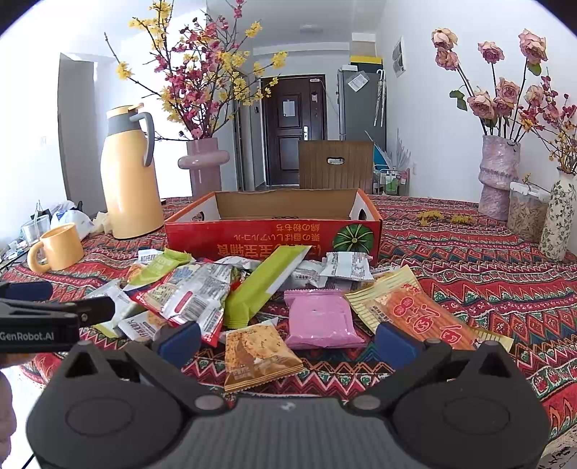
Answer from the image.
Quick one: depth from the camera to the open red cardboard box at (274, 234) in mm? 371
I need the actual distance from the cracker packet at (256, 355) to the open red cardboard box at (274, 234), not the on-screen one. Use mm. 204
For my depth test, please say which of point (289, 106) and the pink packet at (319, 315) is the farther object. point (289, 106)
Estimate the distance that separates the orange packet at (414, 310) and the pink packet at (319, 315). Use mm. 97
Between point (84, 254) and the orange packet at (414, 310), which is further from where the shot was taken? point (84, 254)
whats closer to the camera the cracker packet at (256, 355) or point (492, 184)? cracker packet at (256, 355)
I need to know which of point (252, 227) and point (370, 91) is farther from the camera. point (370, 91)
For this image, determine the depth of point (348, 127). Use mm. 2869
